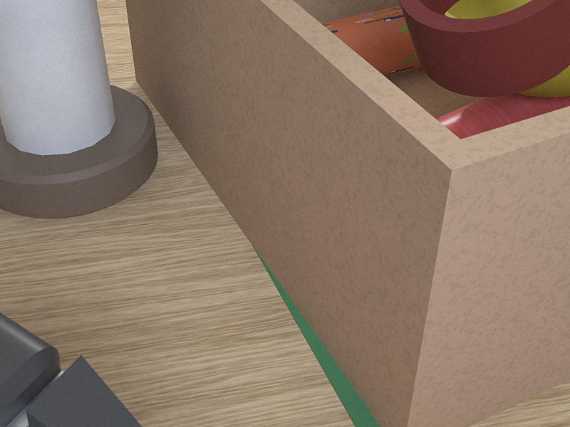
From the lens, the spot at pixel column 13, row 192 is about 492 millimetres away.
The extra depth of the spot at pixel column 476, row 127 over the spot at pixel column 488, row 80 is 79 millimetres.
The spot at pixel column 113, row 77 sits 650 millimetres from the camera.
